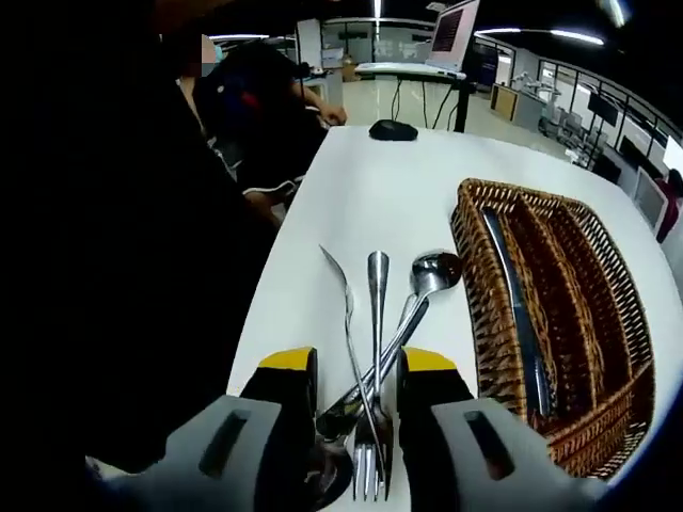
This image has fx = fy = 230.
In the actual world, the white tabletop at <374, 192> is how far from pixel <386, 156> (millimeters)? Estimated: 117 mm.
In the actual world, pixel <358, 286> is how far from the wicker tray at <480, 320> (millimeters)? Estimated: 107 mm.
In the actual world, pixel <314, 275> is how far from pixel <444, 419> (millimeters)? Estimated: 166 mm.
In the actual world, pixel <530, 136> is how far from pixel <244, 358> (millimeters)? Estimated: 5087 mm.
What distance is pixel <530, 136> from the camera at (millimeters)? Maybe 2950 mm.
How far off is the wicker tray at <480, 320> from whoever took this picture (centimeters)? 14.9 cm.
